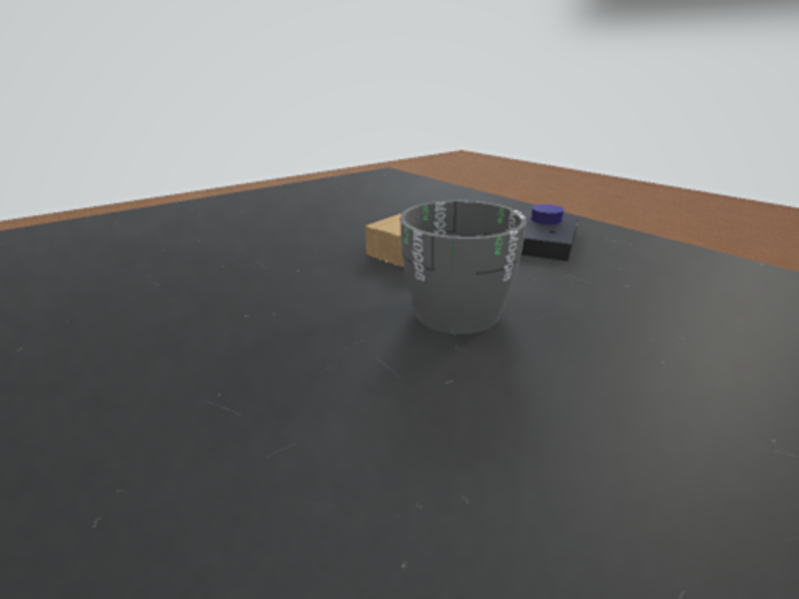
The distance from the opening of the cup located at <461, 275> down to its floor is 6.7 cm.
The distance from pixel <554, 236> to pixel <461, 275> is 18.9 cm.
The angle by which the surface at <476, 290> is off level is 82°.
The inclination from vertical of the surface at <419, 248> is 3°.
